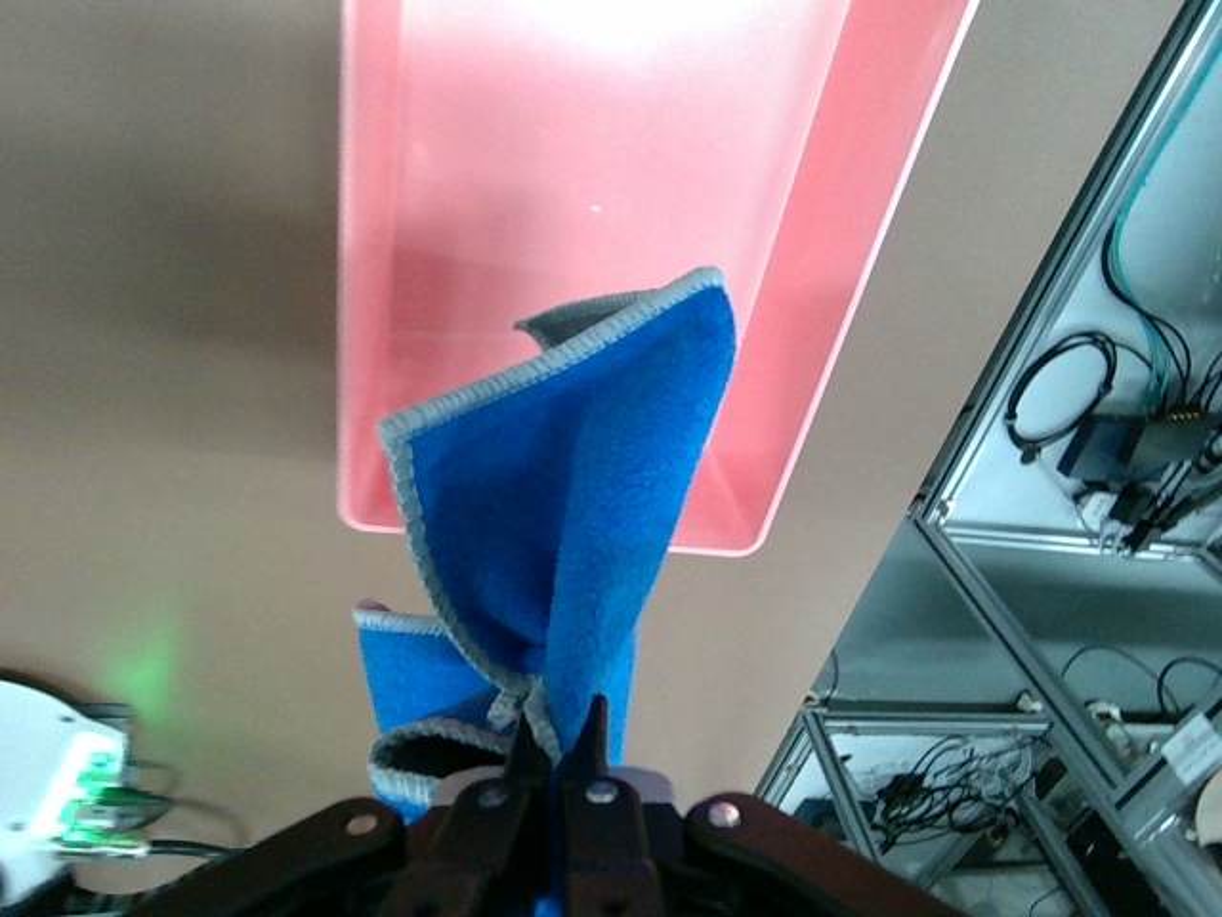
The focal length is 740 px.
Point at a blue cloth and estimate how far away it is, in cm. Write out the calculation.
Position in the image: (541, 478)
Opposite edges: (395, 495), (672, 528)
Apparent span = √((672 − 395)² + (528 − 495)²) = 279 px
Real span ≈ 5.5 cm
Distance from the camera = focal length × real span ÷ apparent span = 740 × 5.5 ÷ 279 = 14.6 cm
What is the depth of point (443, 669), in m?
0.20
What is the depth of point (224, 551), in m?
0.52
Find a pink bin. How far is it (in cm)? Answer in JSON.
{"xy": [545, 153], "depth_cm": 39.6}
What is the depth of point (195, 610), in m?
0.54
